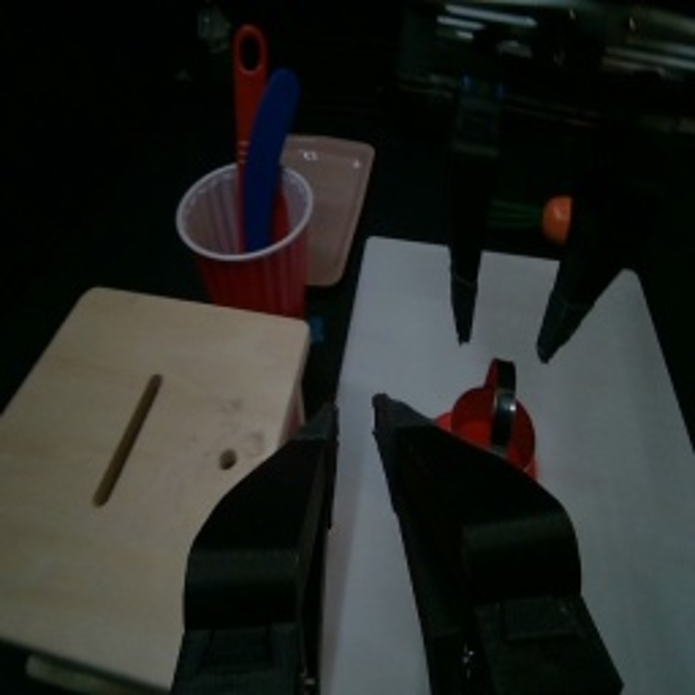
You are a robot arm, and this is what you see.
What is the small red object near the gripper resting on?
It is resting on a flat white board.
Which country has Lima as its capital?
Lima is the capital of Peru.
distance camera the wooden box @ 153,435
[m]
About 0.207m.
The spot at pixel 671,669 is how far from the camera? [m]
It's roughly 0.235m from the lens.
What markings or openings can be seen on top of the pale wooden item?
It has a long narrow slot and a small round hole.
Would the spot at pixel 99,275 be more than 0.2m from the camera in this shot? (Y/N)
Y
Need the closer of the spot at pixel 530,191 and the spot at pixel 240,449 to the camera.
The spot at pixel 240,449, I think.
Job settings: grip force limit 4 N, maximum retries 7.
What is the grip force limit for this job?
4 N
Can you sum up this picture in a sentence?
A robot gripper reaches over a white board holding a small red object, with a wooden box, a red cup of utensils and another pair of dark gripper fingers nearby.
